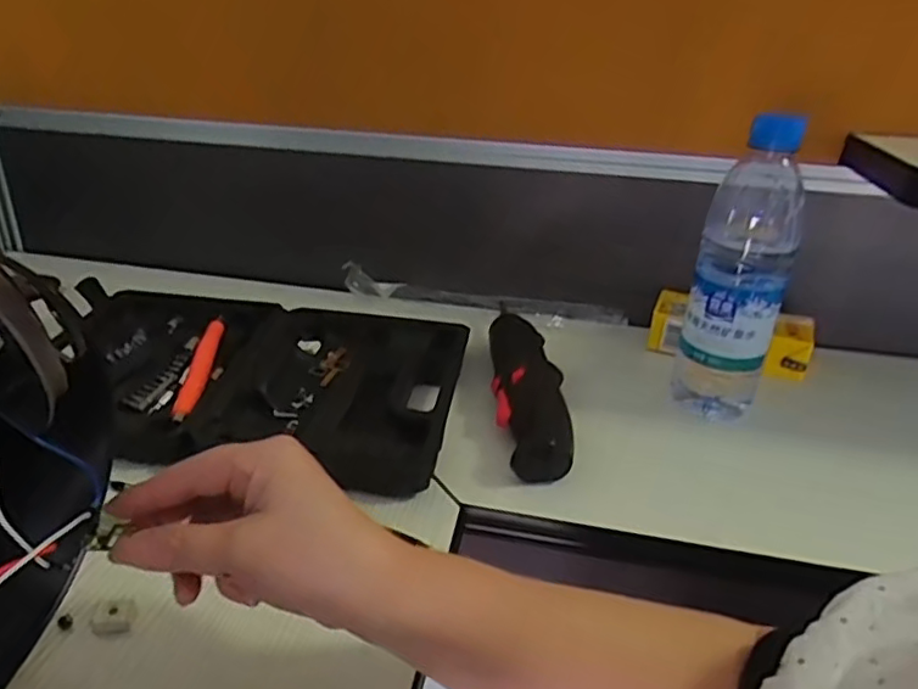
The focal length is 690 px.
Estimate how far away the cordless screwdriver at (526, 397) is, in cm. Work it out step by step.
Edge pixels: (513, 313), (545, 484)
Physical size parallel to the image plane ≈ 13.4 cm
Size in pixels = √((545 - 513)² + (484 - 313)²) = 174 px
Distance from the camera = focal length · physical size / size in pixels = 690 · 13.4 / 174 = 53.1 cm
